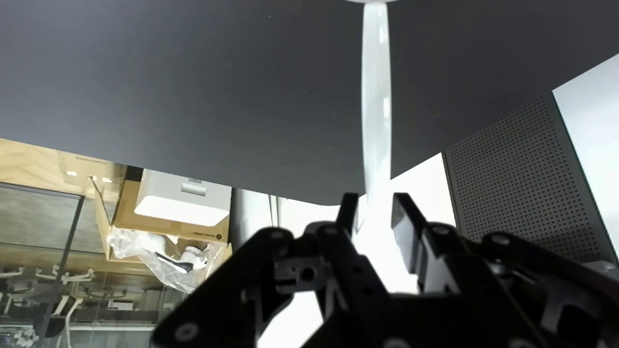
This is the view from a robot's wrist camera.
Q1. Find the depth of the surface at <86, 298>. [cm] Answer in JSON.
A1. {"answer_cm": 443.0}

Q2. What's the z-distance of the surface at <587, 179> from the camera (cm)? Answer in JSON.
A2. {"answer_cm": 73.6}

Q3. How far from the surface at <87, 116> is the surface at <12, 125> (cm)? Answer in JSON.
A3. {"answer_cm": 11.7}

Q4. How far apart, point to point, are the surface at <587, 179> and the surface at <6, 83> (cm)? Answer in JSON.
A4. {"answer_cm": 98.6}

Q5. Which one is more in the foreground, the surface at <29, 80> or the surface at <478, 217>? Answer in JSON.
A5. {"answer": "surface at <29, 80>"}

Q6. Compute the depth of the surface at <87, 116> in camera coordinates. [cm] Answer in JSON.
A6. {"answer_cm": 46.9}

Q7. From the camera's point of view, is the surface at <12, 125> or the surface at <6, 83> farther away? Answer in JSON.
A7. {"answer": "surface at <12, 125>"}

